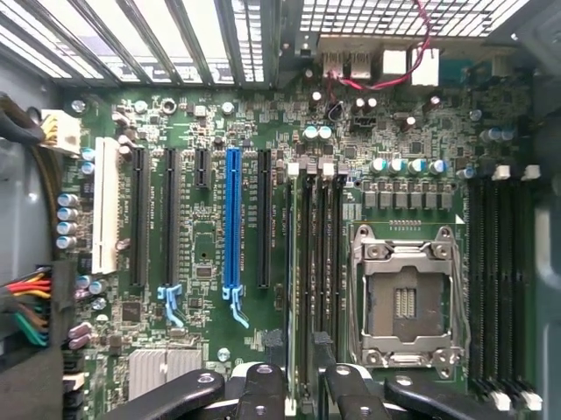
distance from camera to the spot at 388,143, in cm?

24.1

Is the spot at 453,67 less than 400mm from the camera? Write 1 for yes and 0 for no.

1

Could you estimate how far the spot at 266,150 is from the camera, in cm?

22.9

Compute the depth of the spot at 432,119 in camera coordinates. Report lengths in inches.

9.5

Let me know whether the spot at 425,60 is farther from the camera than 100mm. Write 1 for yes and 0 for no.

1

